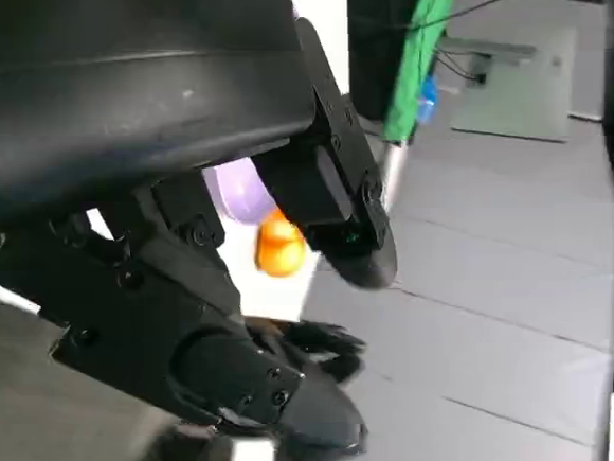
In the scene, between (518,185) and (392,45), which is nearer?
(392,45)

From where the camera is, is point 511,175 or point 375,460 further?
point 511,175

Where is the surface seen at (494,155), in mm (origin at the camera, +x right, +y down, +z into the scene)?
(962, -387, 2104)

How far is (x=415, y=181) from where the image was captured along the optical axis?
209.1 cm

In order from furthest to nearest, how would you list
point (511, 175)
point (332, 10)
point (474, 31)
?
point (474, 31) → point (511, 175) → point (332, 10)

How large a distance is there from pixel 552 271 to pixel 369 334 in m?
0.88

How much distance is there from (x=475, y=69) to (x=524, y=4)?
1.67 metres

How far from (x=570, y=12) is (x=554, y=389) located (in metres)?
2.29

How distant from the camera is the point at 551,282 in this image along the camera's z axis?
1.83 metres

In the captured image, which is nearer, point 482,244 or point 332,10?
point 332,10

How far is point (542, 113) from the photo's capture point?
1.27 metres

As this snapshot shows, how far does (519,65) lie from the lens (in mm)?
1375

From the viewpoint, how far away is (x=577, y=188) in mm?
2006

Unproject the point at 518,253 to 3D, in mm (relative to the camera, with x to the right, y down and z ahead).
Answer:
(981, 109, 1895)

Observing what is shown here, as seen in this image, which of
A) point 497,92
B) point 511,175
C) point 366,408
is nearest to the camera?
point 497,92

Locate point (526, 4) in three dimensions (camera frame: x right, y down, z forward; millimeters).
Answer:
(1386, -1431, 2584)

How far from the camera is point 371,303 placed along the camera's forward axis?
1.87m

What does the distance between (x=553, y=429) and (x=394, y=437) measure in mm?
634

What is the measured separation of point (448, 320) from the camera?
5.929 feet

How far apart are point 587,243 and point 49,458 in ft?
7.40

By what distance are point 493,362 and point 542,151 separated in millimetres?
1127

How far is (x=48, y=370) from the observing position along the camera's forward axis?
1157mm

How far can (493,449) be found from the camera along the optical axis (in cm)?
159.1
